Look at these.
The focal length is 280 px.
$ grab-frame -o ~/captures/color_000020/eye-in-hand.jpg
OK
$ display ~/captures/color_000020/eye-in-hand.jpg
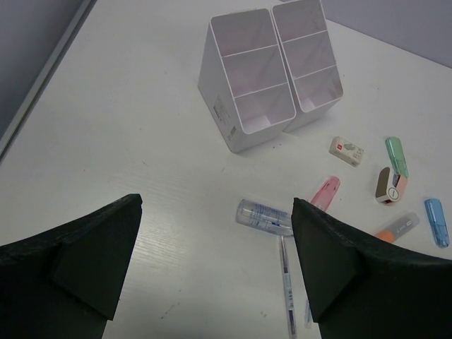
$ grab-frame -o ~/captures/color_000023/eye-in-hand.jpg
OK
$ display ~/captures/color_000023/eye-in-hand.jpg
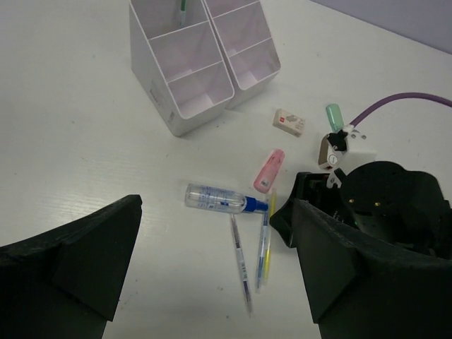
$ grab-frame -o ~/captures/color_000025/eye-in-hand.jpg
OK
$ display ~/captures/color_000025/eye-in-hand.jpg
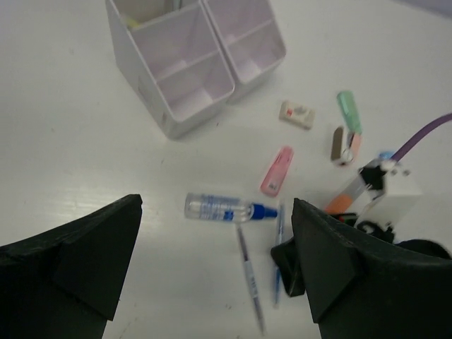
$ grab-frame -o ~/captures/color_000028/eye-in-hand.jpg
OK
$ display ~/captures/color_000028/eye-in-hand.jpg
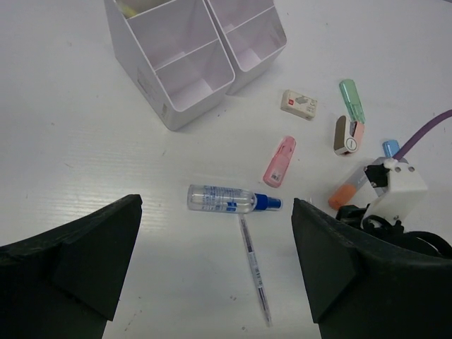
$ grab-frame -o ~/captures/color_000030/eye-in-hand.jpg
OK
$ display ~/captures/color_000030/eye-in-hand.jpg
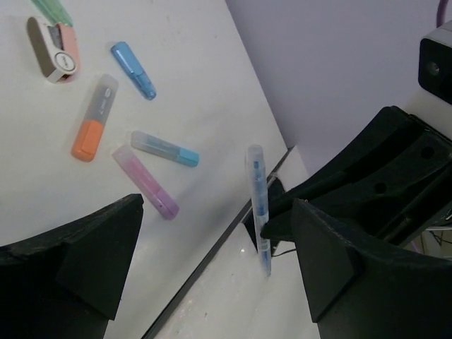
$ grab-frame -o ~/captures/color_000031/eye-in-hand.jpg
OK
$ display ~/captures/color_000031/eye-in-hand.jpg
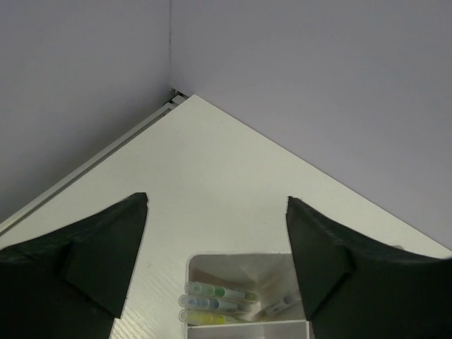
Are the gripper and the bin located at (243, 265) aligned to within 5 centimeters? no
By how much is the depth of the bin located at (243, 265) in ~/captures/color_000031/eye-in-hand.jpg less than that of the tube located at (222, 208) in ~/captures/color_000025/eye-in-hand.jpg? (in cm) 14.0 centimeters
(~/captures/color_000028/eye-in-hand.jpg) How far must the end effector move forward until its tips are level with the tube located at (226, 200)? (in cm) about 11.9 centimeters
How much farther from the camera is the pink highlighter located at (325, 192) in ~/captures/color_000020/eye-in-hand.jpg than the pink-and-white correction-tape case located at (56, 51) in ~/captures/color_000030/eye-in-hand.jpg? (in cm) 16.4 centimeters
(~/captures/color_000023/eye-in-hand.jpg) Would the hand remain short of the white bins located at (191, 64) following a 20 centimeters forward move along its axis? yes
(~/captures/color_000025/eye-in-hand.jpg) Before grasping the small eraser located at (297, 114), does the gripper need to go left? no
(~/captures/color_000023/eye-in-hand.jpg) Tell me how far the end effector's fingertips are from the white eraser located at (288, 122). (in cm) about 38.1 centimeters
